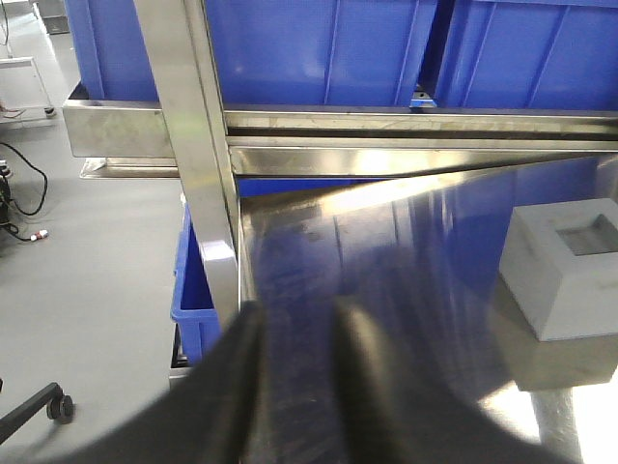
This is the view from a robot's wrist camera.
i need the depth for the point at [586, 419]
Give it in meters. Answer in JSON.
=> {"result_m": 0.357}
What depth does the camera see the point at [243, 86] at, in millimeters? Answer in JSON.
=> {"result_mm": 636}
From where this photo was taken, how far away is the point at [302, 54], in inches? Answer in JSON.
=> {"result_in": 24.3}
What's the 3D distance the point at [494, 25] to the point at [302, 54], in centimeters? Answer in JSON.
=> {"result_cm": 24.5}
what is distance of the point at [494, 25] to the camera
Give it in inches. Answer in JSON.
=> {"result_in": 24.0}
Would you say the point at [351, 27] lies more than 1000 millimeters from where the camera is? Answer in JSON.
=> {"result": false}
